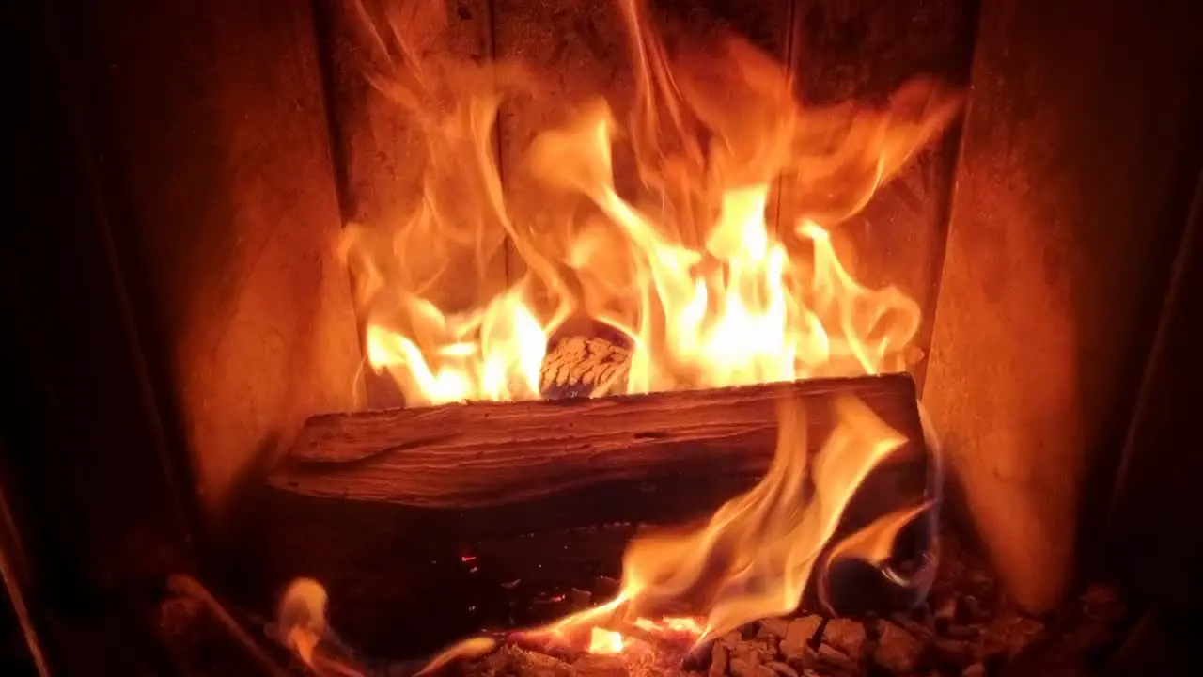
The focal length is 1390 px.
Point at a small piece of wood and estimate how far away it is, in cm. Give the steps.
Pixel: (568, 442)
Edges: (270, 480), (914, 408)
Span in the image = sqrt((914 - 270)^2 + (480 - 408)^2) = 648 px
Physical span: about 25.0 cm
Distance from the camera = focal length * physical span / span in the image = 1390 * 25.0 / 648 = 53.6 cm
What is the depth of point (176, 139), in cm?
50.8
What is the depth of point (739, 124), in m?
0.62
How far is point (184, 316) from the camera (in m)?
0.52
